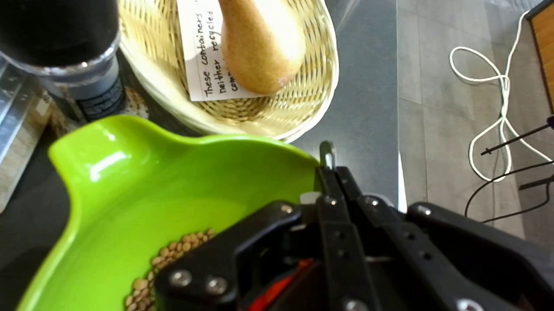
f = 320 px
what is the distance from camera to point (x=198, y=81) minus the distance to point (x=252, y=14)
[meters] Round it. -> Around 0.06 m.
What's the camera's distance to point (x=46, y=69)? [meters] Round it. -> Around 0.14 m.
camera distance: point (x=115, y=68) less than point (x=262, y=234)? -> No.
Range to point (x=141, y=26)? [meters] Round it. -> Around 0.24 m.
